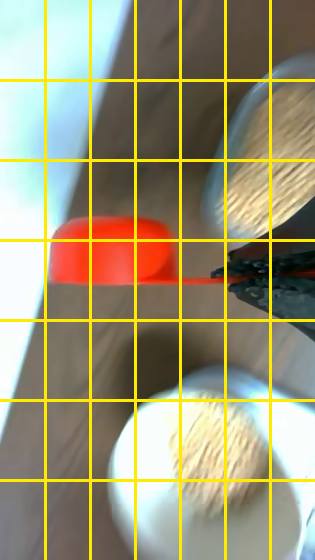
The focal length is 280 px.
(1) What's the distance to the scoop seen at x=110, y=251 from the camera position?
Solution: It's roughly 11.0cm from the lens.
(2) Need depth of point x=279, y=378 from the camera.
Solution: The camera is 31.4cm from point x=279, y=378.
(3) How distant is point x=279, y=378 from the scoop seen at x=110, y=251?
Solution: About 28.2cm apart.
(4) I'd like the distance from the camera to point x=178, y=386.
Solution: About 34.3cm from the camera.
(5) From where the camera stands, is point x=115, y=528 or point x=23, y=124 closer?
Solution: Pretty sure it's point x=23, y=124.
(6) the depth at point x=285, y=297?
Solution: About 6.8cm from the camera.
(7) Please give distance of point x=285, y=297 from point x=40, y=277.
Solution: Looks like 40.9cm.
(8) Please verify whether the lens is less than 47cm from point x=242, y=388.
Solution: yep
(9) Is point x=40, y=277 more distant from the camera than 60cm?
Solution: nope
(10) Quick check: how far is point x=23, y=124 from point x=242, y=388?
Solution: roughly 37.8cm
